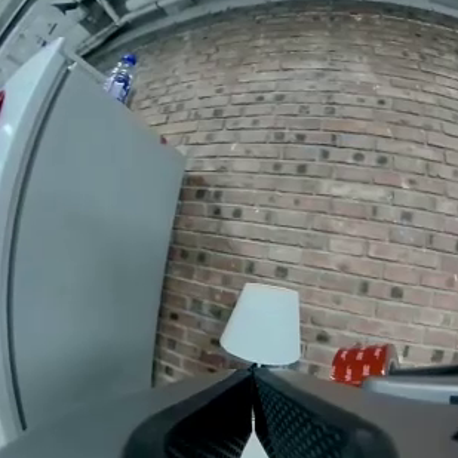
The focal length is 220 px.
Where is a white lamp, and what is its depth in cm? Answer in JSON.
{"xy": [261, 334], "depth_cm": 51.0}
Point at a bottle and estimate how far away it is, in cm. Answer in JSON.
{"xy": [119, 85], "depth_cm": 47.5}
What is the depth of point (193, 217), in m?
0.808
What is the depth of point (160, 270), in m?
0.728
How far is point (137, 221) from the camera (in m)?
0.590
